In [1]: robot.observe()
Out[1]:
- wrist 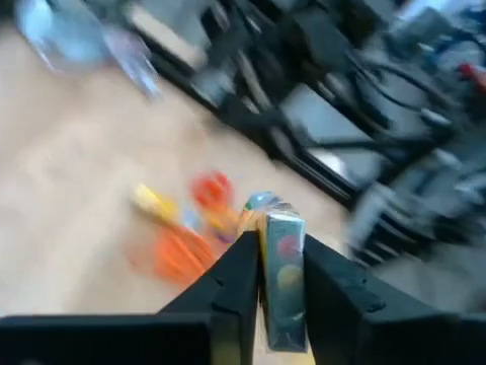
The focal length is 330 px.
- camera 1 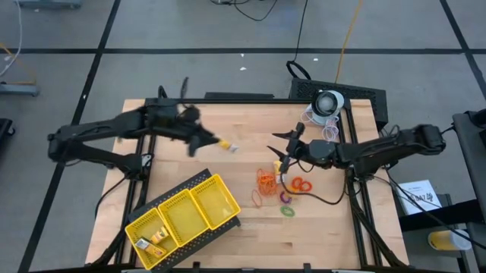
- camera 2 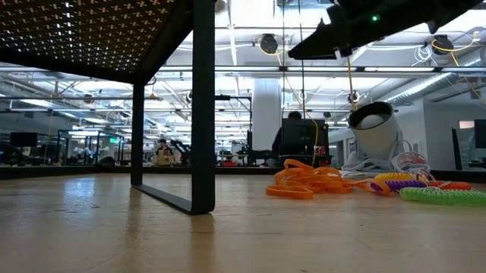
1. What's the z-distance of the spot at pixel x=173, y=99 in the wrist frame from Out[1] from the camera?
25.3 in
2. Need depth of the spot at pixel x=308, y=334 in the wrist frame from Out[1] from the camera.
3.4 in
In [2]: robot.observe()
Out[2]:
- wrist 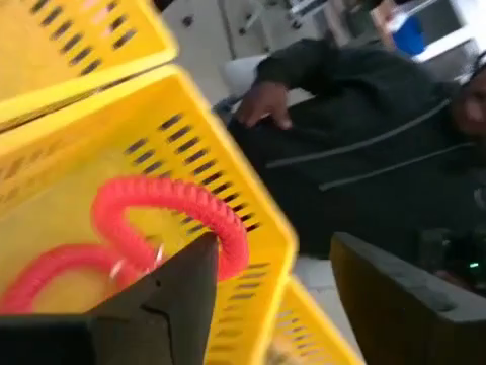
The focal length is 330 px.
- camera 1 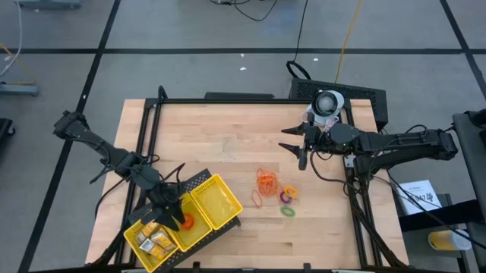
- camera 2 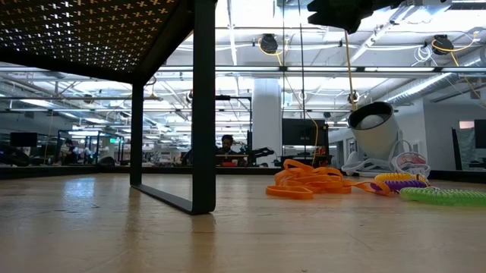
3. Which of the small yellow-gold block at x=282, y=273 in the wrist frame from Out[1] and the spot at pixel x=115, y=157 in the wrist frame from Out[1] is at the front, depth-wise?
the small yellow-gold block at x=282, y=273 in the wrist frame from Out[1]
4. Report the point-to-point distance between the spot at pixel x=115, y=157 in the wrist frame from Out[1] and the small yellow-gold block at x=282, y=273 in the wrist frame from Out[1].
17.9 in
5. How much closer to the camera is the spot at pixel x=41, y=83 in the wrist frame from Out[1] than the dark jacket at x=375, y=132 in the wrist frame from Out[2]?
3.7 in
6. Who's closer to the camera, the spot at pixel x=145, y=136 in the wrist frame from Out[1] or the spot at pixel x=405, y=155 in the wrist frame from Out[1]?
the spot at pixel x=145, y=136 in the wrist frame from Out[1]
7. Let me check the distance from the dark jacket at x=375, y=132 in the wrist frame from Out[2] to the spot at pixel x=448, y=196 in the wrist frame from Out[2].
6.4 in
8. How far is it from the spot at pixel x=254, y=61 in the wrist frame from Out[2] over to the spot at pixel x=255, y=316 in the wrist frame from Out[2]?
31.2 in
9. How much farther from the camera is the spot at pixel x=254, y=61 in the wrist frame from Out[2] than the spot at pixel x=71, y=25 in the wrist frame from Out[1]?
12.1 in
